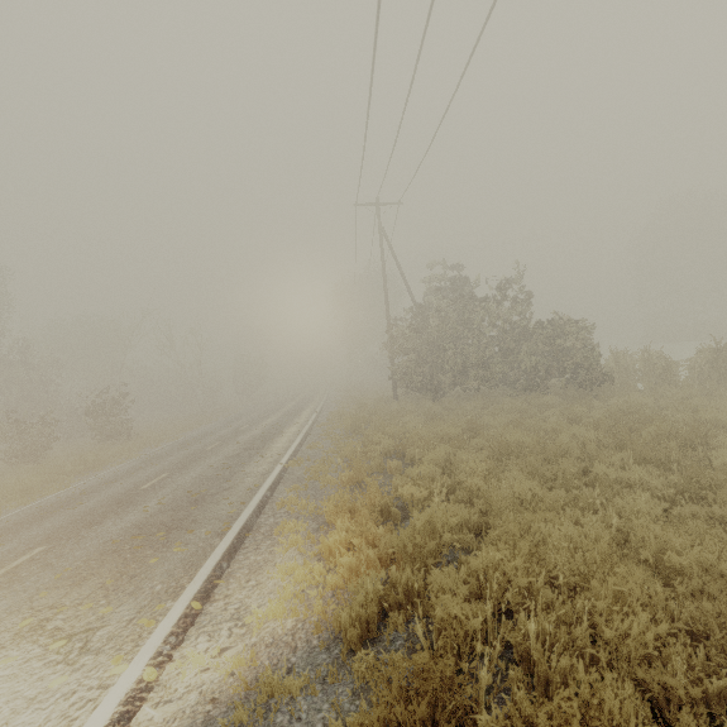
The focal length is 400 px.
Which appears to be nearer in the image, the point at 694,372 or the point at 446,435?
the point at 446,435

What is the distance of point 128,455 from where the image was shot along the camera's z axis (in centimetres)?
1945

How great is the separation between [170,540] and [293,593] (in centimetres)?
313

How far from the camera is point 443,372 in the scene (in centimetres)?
2114

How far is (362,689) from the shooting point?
11.3ft

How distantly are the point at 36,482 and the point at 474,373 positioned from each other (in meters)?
17.0

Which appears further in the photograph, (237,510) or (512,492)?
(237,510)

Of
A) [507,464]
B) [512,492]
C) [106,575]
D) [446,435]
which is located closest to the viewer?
[106,575]

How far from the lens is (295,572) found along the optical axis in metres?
5.42

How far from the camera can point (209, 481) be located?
10840 mm

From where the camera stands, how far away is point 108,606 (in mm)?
5125

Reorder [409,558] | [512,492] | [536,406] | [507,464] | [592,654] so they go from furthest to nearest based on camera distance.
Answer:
[536,406]
[507,464]
[512,492]
[409,558]
[592,654]

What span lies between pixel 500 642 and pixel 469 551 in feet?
6.68

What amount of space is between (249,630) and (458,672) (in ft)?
7.75

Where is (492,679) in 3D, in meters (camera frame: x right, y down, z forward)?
(1.08, 2.65, 3.34)

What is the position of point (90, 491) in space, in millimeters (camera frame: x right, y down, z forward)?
(-7998, 3769, 11966)

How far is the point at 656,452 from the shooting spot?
23.5ft

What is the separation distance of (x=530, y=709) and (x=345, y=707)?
5.05ft

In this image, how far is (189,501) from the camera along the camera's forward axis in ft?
30.2

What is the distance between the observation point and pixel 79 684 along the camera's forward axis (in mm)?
3813

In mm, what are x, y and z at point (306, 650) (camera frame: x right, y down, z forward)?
(-568, 2885, 4037)
